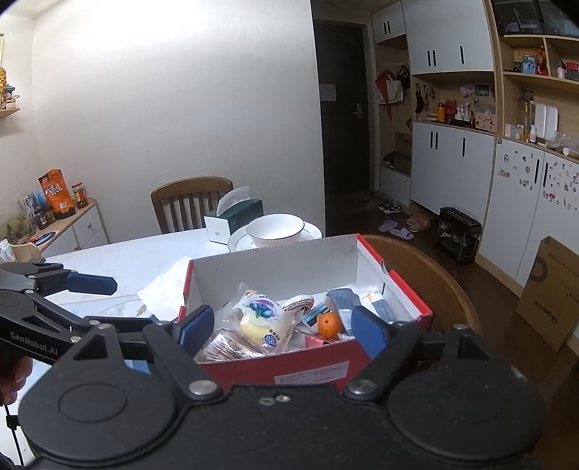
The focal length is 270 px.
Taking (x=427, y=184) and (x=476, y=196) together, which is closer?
(x=476, y=196)

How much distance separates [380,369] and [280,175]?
141.2 cm

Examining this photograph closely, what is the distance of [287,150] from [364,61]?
222.3 cm

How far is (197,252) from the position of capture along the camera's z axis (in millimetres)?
662

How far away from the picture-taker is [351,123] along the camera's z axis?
285.1 centimetres

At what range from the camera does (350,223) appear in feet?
8.218

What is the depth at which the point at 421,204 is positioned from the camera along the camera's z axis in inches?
92.95

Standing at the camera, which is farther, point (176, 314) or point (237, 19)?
point (237, 19)

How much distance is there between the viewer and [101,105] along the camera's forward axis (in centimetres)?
102.5

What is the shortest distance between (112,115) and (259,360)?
1.438m

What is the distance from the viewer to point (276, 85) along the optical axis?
1.189 metres

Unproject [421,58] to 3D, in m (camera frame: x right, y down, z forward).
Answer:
(1.208, -1.654, 1.698)

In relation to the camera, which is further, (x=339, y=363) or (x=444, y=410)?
(x=339, y=363)

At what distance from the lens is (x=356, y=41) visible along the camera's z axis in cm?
237.1

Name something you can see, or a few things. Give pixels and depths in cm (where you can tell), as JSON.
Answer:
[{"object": "doorway", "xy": [344, 127], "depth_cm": 285.0}, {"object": "tabletop", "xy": [145, 257], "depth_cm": 66.1}, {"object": "wall", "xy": [181, 109], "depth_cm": 115.2}, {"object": "bowl", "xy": [277, 230]}]

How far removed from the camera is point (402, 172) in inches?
101.75

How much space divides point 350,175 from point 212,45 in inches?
94.54

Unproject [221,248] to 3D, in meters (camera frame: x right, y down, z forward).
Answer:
(-0.157, 0.003, 0.667)
